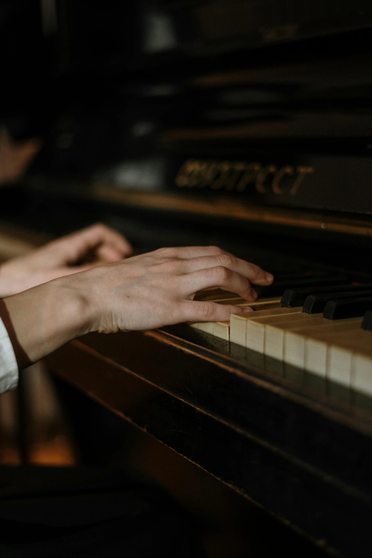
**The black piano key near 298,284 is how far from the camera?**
68.1 cm.

